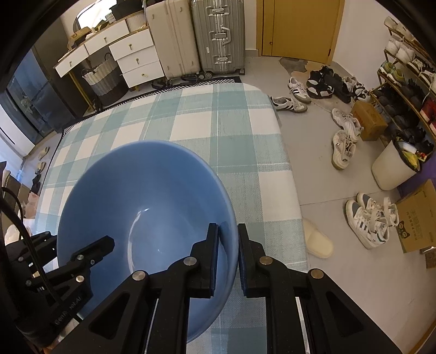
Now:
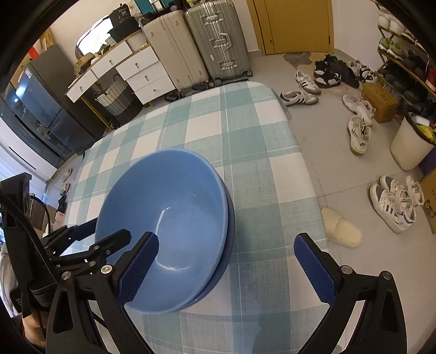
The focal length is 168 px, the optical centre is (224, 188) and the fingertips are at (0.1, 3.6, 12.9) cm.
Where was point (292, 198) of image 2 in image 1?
[278, 218]
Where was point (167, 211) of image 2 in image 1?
[145, 214]
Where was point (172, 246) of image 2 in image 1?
[149, 258]
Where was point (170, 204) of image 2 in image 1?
[149, 206]
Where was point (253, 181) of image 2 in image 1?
[239, 196]
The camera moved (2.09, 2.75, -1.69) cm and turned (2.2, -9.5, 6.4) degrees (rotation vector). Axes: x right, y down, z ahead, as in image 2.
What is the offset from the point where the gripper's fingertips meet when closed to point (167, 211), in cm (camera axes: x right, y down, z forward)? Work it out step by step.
In image 1: (145, 214)
Lens distortion: too large to triangulate
Depth by eye ~ 23.9 cm
Right of the camera ~ -8.5 cm
Down from the camera ~ 3.5 cm
From the fingertips = (right, down, depth) - fingertips = (-8.5, 3.5, 23.9) - (0.1, 3.6, 12.9) = (-8.6, -0.1, 11.0) cm
Would closing now pinch that exact spot? no
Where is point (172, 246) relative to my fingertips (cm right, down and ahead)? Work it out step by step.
In image 1: (149, 258)
Lens distortion: too large to triangulate
Depth by eye ~ 21.9 cm
Right of the camera ~ -7.4 cm
Down from the camera ~ 8.1 cm
From the fingertips = (right, down, depth) - fingertips = (-7.4, 8.1, 21.9) - (0.1, 3.6, 12.9) = (-7.5, 4.5, 9.0) cm
Would closing now pinch that exact spot? no
